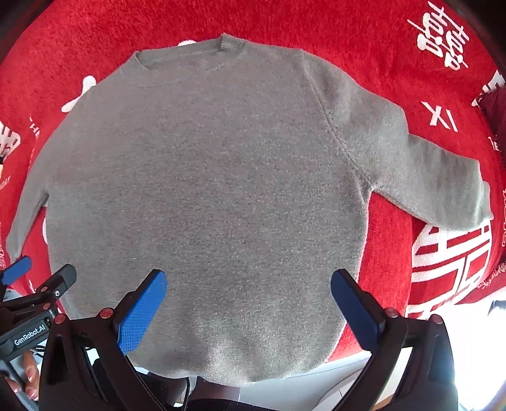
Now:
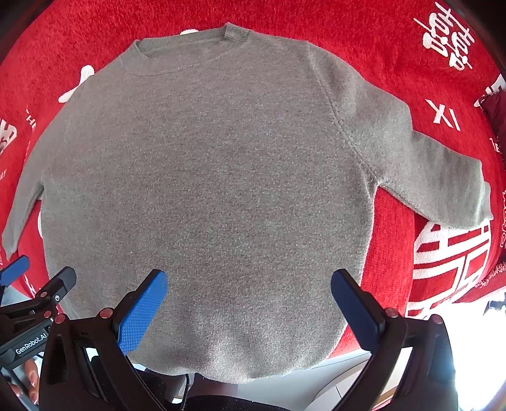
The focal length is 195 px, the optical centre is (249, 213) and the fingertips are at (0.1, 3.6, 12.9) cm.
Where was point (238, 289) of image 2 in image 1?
[236, 293]
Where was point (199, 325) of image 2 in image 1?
[199, 328]
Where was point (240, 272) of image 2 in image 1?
[238, 277]
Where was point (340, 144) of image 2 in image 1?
[334, 151]
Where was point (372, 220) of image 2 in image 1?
[366, 225]
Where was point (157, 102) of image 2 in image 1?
[157, 114]
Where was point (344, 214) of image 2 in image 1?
[338, 219]
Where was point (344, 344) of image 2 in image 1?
[343, 347]
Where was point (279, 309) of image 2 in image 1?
[276, 313]
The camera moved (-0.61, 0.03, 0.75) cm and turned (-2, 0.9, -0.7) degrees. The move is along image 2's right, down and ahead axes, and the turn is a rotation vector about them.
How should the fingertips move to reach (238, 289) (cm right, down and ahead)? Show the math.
Same point in image 1: (236, 293)
Lens distortion: small
Corrected for the turn = (236, 293) rotated by (2, -0.9, 0.7) degrees = (232, 285)
Disparity in x = 232 - 238 = -6 px, too small to triangulate
Depth by eye ~ 16.5 cm
Right of the camera ~ -1.0 cm
Down from the camera ~ 6.8 cm
Offset = (right, down, depth) - fingertips = (-1.0, 6.8, 16.5) - (0.1, 3.6, 12.9) = (-1.1, 3.2, 3.6) cm
Between the fingers? no
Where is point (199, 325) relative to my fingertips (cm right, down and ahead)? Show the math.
Same point in image 1: (199, 328)
Lens distortion: too large to triangulate
Depth by eye ~ 16.4 cm
Right of the camera ~ -4.9 cm
Down from the camera ~ 10.9 cm
Offset = (right, down, depth) - fingertips = (-4.9, 10.9, 16.4) - (0.1, 3.6, 12.9) = (-5.0, 7.3, 3.5) cm
Between the fingers? no
